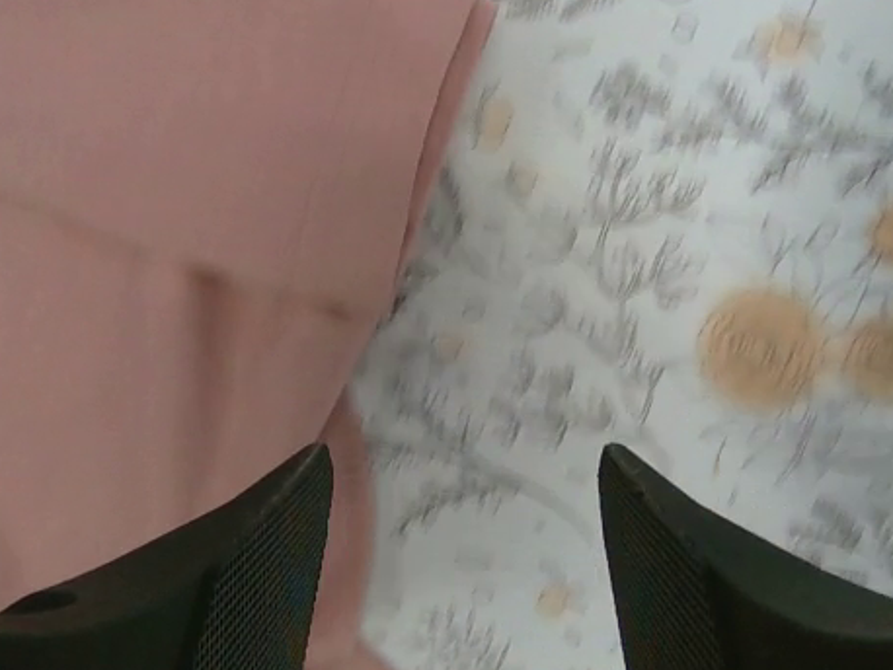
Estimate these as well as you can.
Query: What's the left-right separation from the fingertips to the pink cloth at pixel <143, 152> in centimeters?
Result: 9.5 centimetres left
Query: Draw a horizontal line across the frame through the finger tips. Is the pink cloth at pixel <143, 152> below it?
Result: no
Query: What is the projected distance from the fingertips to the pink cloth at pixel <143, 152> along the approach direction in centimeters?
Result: 10.8 centimetres
